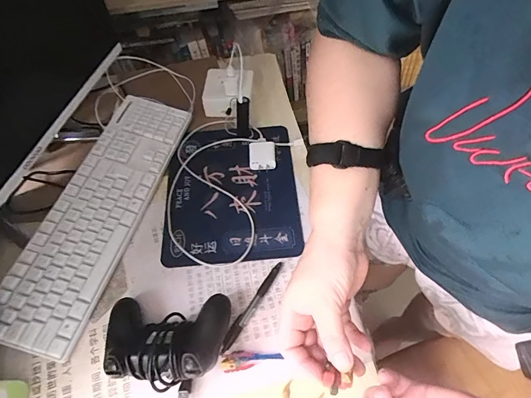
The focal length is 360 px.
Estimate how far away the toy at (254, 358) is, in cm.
43.6
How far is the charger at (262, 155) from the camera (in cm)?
60.1
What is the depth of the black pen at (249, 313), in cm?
47.9
